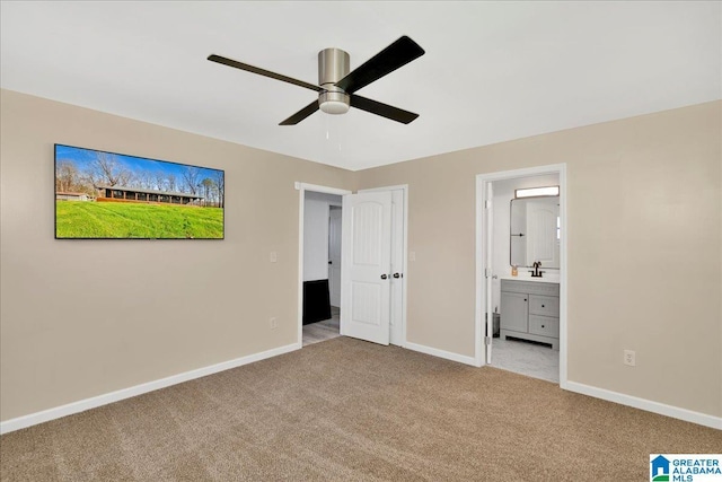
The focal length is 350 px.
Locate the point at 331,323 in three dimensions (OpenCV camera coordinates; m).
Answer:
(-0.50, 1.37, 5.76)

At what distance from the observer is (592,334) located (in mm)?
3096

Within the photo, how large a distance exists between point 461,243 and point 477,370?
138 centimetres

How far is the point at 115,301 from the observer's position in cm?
292

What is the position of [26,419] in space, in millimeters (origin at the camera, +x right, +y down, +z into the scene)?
(-2405, 1282, 2490)

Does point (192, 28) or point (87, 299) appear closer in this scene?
point (192, 28)

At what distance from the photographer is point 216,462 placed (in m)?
2.12

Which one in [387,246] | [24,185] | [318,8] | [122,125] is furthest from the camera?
[387,246]

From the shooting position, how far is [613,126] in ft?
9.84

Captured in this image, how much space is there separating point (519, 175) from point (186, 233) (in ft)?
11.1

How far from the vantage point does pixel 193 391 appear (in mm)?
3113

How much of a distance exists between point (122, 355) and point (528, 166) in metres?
4.13

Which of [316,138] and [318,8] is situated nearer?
[318,8]

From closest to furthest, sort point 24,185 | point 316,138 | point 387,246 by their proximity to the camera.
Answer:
point 24,185
point 316,138
point 387,246

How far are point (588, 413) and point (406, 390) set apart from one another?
145 centimetres

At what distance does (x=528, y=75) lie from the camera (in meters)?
2.20

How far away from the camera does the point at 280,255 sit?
4.15m

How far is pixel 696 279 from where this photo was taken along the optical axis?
264cm

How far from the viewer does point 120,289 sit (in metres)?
2.95

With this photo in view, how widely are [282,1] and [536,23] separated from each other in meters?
1.22

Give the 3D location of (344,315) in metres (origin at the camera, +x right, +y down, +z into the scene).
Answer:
(-0.24, 1.08, 5.04)

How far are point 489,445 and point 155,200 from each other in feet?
10.9

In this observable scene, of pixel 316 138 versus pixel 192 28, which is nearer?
pixel 192 28
